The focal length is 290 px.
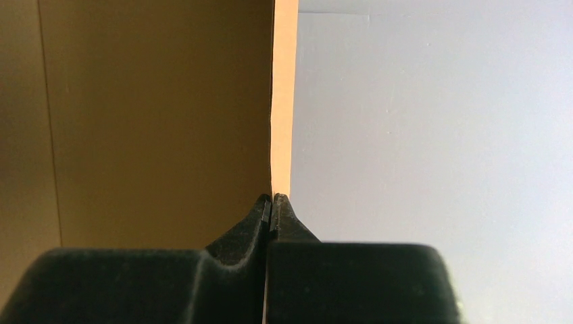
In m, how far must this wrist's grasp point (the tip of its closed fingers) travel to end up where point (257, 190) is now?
0.044

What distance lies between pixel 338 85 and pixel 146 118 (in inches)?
16.35

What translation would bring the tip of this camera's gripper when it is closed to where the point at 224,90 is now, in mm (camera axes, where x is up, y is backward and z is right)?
(66, -42, -33)

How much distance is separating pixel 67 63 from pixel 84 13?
0.118ft

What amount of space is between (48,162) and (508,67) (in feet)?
2.159

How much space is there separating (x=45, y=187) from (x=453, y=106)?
0.588 metres

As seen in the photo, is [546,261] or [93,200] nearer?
[93,200]

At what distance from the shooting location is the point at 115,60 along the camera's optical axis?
0.198 m

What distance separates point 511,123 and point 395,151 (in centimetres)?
20.9

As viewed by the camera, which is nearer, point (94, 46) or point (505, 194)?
point (94, 46)

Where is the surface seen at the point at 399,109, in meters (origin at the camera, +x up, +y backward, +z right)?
(0.104, -0.540, 0.207)

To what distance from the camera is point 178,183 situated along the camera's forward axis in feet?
0.667

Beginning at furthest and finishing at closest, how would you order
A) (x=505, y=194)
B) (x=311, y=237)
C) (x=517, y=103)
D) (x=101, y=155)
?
(x=505, y=194) → (x=517, y=103) → (x=101, y=155) → (x=311, y=237)

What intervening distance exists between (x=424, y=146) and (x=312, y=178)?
0.222 m

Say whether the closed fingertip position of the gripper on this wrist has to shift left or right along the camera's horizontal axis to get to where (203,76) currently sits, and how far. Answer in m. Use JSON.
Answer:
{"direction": "left", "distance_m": 0.047}

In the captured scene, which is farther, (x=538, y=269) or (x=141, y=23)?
(x=538, y=269)

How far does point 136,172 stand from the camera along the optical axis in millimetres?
208

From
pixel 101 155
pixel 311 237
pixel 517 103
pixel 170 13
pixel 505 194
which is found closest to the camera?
pixel 311 237

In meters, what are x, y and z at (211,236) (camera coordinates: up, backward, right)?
(-0.050, -0.203, -0.053)

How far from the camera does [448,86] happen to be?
52.2 centimetres

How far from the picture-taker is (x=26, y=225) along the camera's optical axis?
21.0cm

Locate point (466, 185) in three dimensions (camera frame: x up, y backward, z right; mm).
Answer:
(-39, -558, 345)

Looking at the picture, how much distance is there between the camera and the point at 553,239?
566 mm

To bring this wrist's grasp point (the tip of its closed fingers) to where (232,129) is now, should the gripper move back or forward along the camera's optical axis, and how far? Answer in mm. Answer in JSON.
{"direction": "forward", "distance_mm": 44}

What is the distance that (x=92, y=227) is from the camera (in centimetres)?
21.8

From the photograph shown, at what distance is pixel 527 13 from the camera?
48.8 centimetres

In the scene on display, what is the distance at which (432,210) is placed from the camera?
22.67 inches
